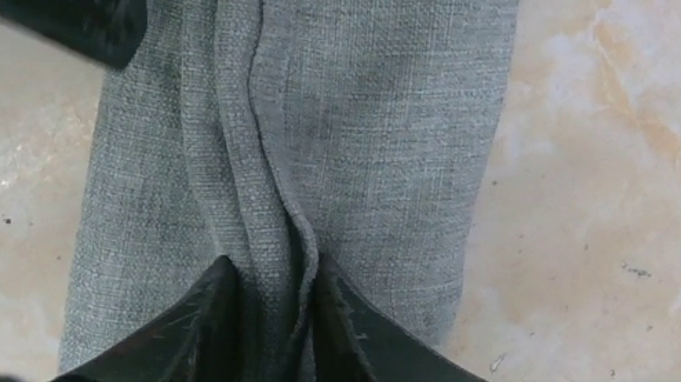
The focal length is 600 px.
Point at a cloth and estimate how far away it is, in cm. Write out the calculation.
Pixel: (301, 106)
Edge pixels: (97, 126), (476, 193)
Span in the image = sqrt((476 - 97)^2 + (193 - 126)^2) = 385 px
Physical span ≈ 9.7 cm
Depth = focal length * physical span / span in the image = 600 * 9.7 / 385 = 15.1 cm
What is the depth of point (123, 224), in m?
0.147
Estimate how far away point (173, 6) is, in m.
0.141
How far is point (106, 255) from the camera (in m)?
0.149
